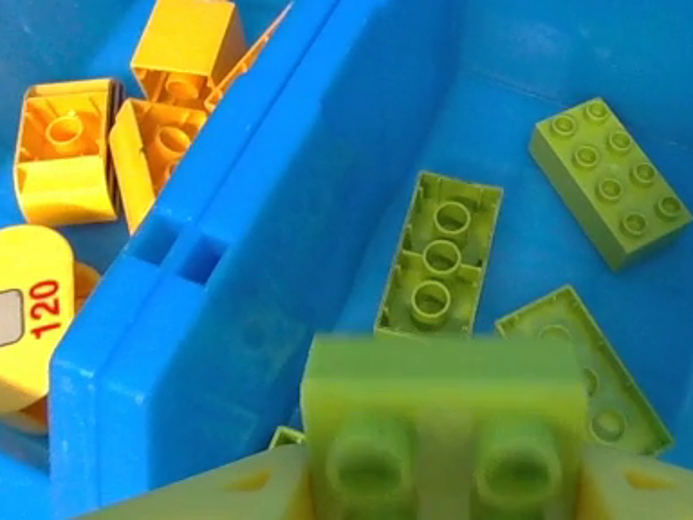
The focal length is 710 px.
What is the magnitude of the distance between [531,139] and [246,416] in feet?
0.511

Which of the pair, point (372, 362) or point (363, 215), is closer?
point (372, 362)

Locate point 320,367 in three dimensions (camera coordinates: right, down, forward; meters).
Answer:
(-0.003, 0.013, 0.085)

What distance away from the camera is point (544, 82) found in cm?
28.3

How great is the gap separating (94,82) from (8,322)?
0.104 metres

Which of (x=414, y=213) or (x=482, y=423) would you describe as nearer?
(x=482, y=423)

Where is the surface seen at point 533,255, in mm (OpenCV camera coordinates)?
(72, -2, 267)

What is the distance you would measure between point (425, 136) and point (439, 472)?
0.702 ft

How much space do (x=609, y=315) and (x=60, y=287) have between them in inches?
7.44

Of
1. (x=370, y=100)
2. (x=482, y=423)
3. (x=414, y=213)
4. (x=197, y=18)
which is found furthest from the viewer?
(x=197, y=18)

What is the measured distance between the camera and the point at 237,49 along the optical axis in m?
0.292

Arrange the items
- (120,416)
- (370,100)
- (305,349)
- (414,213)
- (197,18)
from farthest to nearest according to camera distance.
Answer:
(197,18)
(414,213)
(305,349)
(370,100)
(120,416)

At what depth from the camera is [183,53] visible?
278 millimetres

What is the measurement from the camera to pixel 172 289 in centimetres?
15.1

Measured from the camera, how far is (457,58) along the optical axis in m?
0.287

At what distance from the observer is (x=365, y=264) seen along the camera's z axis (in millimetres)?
265

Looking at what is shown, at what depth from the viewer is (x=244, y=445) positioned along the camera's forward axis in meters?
0.209

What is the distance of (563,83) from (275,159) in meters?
0.163

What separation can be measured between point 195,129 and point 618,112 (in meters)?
0.168

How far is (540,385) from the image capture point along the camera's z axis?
0.262ft

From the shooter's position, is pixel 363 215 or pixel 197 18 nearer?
pixel 363 215

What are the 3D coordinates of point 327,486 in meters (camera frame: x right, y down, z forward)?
(-0.002, 0.027, 0.086)

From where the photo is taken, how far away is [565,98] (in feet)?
0.936
